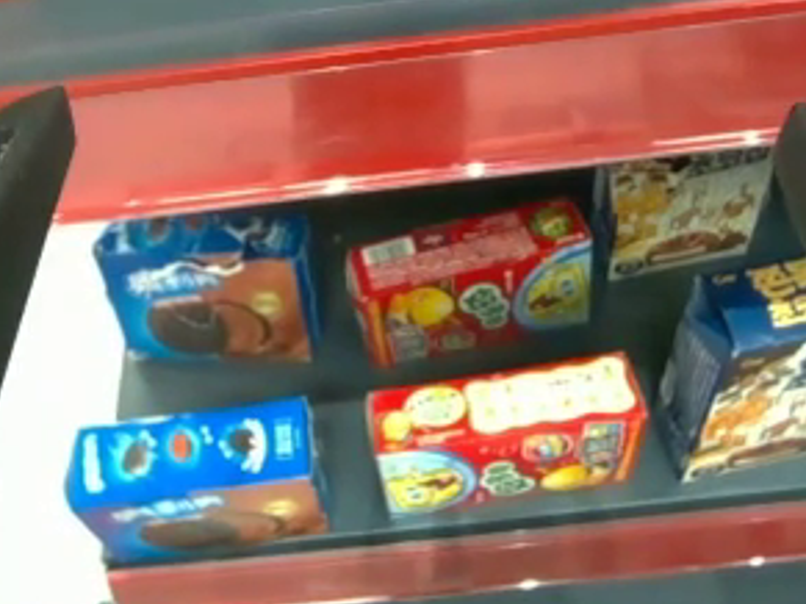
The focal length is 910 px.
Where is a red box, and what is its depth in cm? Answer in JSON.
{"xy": [513, 433], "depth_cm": 43.5}
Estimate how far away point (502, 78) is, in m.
0.21
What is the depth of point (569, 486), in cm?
47.0
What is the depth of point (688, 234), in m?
0.53
